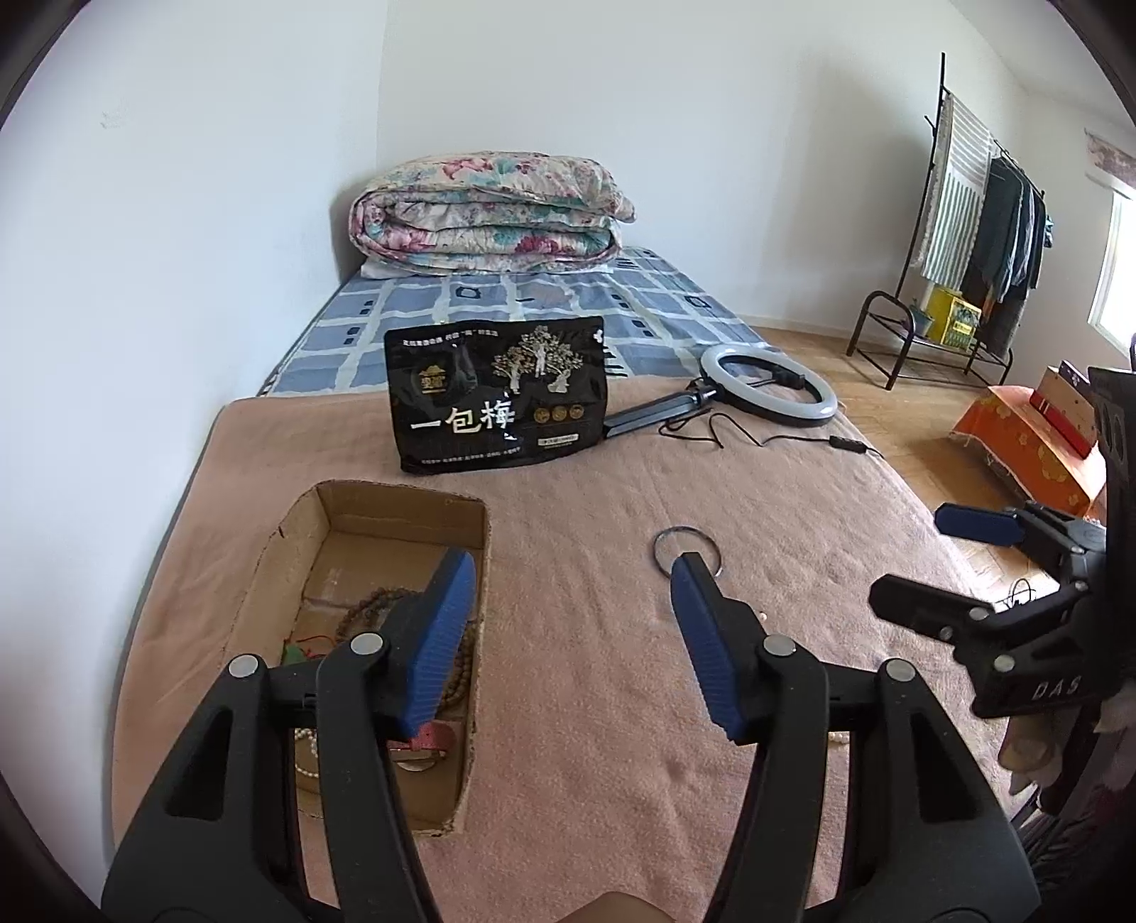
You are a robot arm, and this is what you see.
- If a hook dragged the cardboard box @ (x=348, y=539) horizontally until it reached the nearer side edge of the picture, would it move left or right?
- left
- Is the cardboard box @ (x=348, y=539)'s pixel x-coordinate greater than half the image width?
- no
